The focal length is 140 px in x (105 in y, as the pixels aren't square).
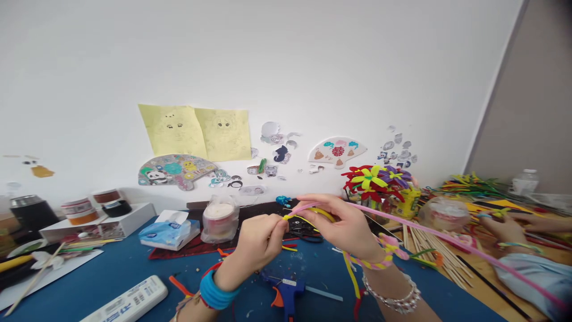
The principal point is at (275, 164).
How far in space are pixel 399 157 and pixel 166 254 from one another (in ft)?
3.995

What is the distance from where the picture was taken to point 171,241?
0.418 metres

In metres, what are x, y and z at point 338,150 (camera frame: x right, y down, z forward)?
(0.331, -0.099, 0.741)

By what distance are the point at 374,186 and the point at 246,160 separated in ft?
1.784

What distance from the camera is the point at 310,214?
191 millimetres

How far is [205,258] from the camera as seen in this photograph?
0.401 meters

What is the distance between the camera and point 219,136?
0.629 metres

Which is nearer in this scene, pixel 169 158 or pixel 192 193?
pixel 169 158

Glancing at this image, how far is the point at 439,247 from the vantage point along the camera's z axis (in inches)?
17.61

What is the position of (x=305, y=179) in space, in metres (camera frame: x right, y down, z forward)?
(0.159, 0.104, 0.755)

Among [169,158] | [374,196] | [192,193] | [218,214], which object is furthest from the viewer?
[192,193]

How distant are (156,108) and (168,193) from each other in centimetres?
49.8

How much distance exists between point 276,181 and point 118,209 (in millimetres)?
662

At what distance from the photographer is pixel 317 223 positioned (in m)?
0.185

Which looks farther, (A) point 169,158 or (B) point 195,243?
(A) point 169,158

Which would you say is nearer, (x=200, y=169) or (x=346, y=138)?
(x=200, y=169)

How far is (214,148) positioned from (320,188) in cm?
60.9

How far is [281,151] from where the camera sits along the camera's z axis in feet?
2.262

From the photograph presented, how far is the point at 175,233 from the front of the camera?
433 mm

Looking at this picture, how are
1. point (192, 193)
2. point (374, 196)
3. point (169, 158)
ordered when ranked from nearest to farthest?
point (374, 196) < point (169, 158) < point (192, 193)

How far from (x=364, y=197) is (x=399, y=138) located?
1.914ft

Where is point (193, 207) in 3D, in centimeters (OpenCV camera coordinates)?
(-38.3, 27.0, 66.4)

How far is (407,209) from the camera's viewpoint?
0.624 meters
